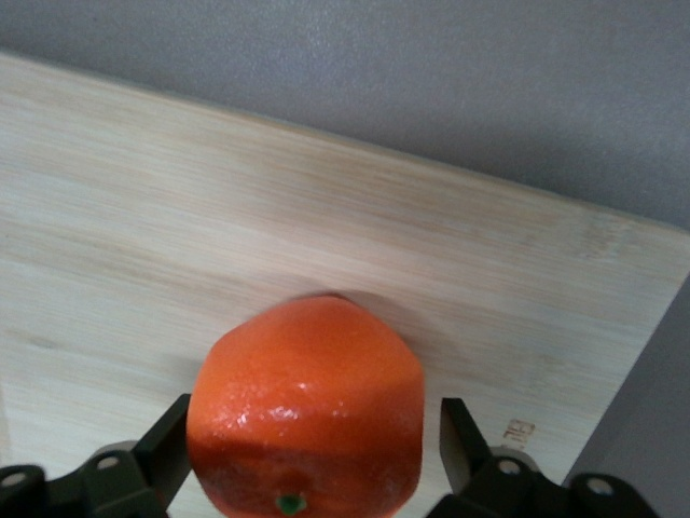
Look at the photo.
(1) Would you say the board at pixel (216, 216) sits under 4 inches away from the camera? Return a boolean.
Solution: false
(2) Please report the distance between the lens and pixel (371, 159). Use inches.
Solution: about 5.3 inches
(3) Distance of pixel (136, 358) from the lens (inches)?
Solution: about 6.7 inches
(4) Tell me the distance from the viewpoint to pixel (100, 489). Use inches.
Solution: about 3.8 inches
